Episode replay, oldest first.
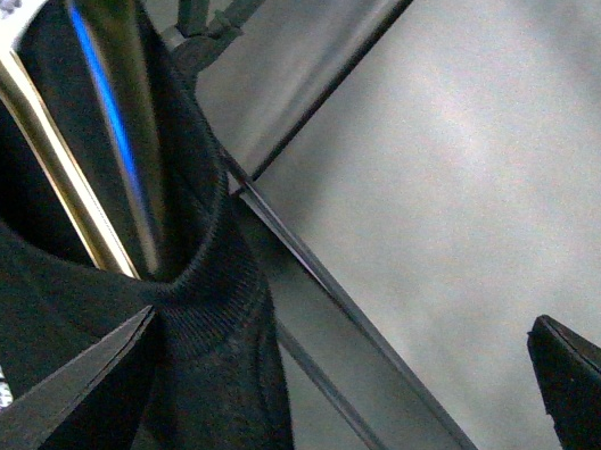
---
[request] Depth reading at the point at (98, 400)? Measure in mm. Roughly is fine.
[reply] 72 millimeters
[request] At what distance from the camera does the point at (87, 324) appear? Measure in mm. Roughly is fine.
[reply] 111 millimeters
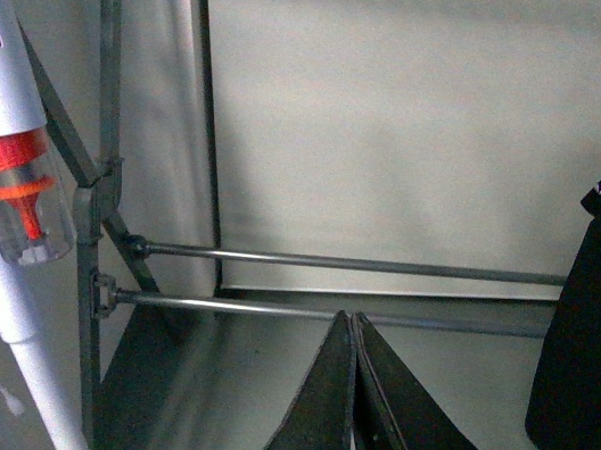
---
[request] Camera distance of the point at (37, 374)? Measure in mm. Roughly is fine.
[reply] 587 millimeters
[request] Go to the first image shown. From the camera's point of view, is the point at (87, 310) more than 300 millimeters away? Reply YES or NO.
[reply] NO
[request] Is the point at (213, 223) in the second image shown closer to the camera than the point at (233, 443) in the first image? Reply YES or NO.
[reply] NO
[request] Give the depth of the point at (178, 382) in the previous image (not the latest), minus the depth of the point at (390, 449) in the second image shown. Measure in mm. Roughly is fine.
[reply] 28 millimeters
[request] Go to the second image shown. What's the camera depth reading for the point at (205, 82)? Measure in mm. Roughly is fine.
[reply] 1229 millimeters
